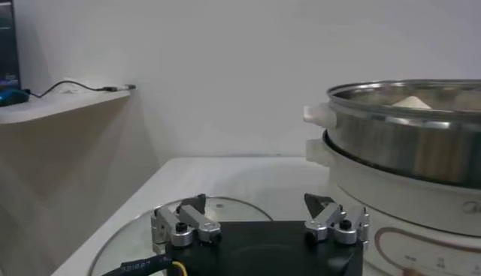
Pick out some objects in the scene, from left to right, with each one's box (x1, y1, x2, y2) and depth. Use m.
1. black computer mouse: [0, 88, 29, 106], 0.484 m
2. glass lid: [89, 197, 272, 276], 0.408 m
3. stainless steel steamer pot: [304, 80, 481, 189], 0.234 m
4. white electric cooker: [304, 80, 481, 276], 0.254 m

